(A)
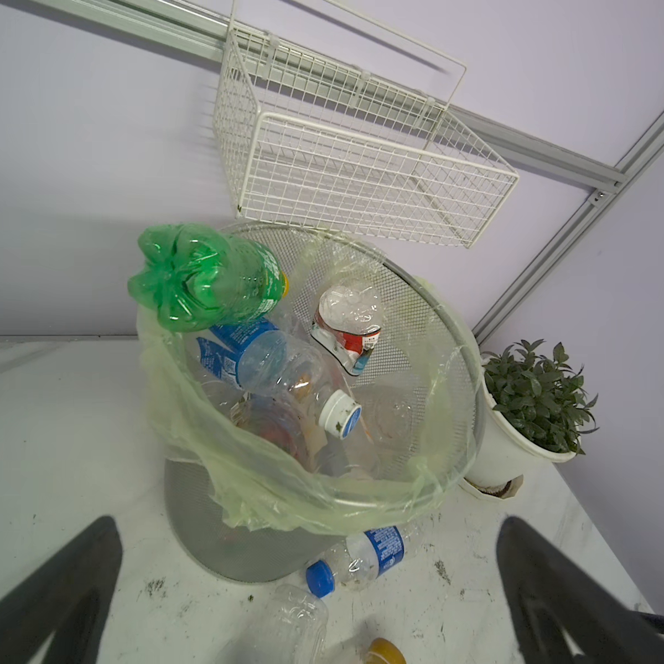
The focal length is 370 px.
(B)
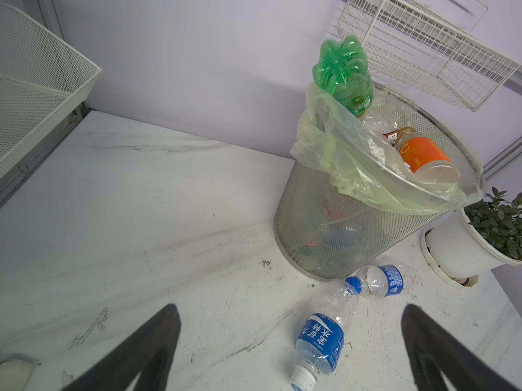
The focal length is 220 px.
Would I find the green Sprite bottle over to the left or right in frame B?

right

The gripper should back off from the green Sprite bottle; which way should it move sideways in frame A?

right

